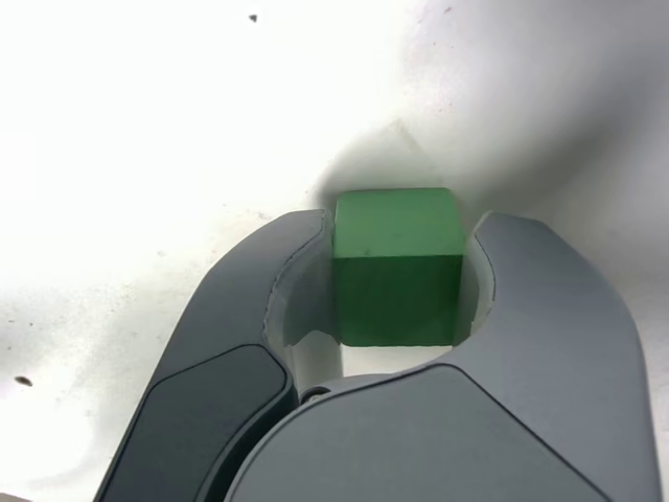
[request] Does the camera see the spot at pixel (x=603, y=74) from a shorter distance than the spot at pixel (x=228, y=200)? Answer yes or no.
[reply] Yes.
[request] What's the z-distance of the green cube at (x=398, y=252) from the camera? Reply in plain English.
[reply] Looking through the camera, the green cube at (x=398, y=252) is about 0.112 meters away.
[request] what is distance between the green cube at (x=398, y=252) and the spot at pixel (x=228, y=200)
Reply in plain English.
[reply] A string stretched from the green cube at (x=398, y=252) to the spot at pixel (x=228, y=200) would measure 0.079 meters.
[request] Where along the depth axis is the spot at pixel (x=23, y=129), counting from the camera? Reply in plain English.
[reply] The estimated depth of the spot at pixel (x=23, y=129) from the camera is 0.150 meters.
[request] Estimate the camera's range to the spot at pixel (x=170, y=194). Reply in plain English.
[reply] The distance from the camera to the spot at pixel (x=170, y=194) is 0.161 meters.
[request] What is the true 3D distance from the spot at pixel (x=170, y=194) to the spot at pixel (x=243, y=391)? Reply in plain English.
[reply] Taking depth into account, the spot at pixel (x=170, y=194) and the spot at pixel (x=243, y=391) are 0.115 meters apart.
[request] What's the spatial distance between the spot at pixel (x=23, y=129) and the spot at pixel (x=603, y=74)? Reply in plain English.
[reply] The direct distance between the spot at pixel (x=23, y=129) and the spot at pixel (x=603, y=74) works out to 0.198 meters.
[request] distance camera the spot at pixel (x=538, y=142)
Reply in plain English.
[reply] From where the picture was taken, the spot at pixel (x=538, y=142) is about 0.135 meters away.
